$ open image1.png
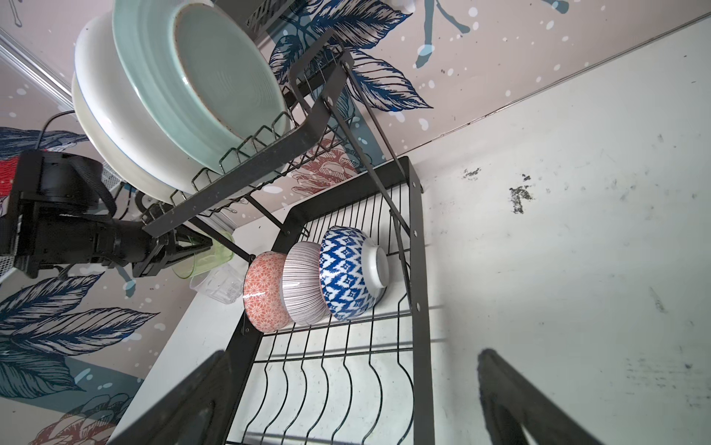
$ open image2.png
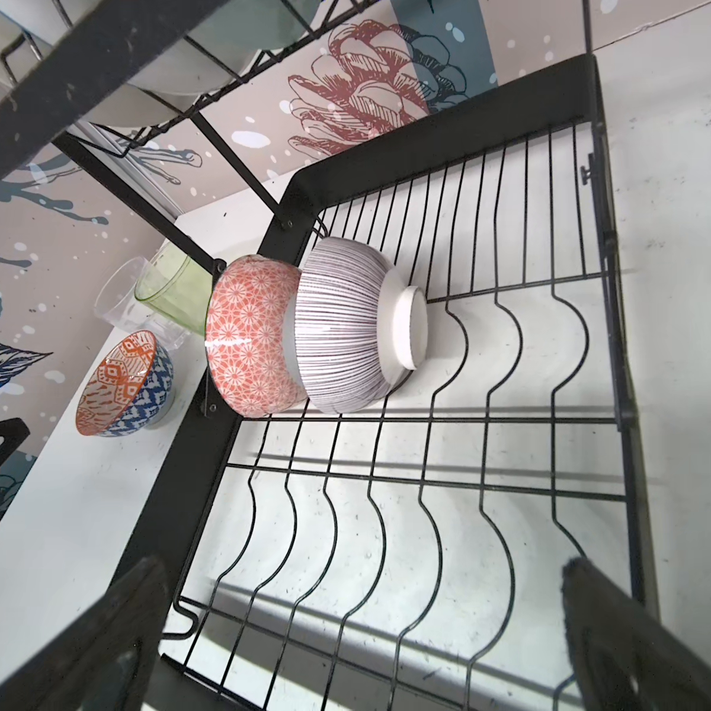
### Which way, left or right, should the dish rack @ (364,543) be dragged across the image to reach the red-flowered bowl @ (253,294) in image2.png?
left

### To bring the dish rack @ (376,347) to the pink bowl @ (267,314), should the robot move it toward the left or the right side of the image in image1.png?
left

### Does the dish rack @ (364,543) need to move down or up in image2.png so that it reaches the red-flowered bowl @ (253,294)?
up

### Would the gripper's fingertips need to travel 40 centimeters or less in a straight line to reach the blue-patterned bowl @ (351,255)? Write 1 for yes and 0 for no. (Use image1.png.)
1

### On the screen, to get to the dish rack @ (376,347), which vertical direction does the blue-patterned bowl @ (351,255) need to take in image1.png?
down

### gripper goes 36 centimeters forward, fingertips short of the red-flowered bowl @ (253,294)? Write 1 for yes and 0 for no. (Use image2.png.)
0

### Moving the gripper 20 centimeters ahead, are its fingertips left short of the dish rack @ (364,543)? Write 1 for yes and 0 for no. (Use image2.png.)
0

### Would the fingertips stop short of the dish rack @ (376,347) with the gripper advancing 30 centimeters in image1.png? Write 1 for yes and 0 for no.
0

